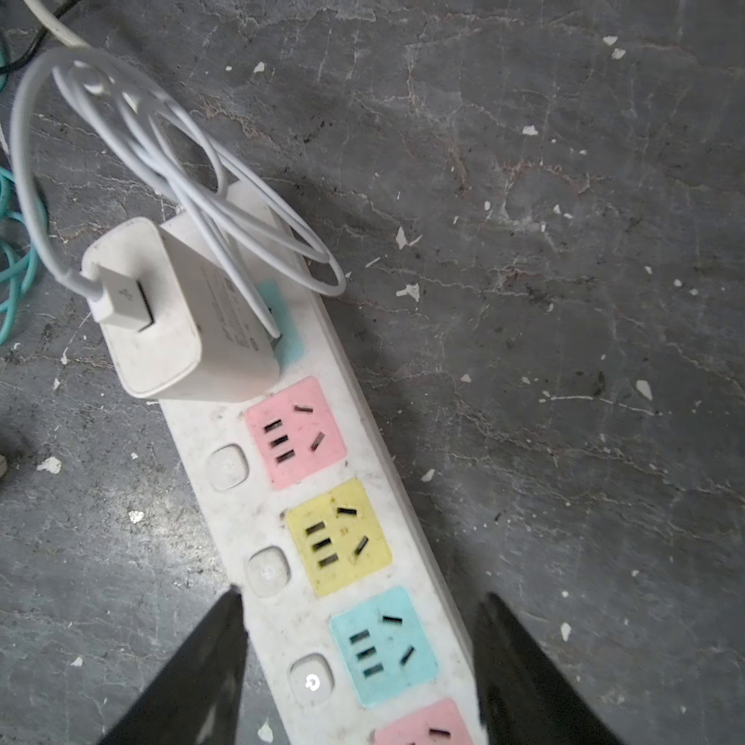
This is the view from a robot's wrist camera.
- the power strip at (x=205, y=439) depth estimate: 17.1 cm.
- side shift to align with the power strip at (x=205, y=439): Left by 6.7 cm.
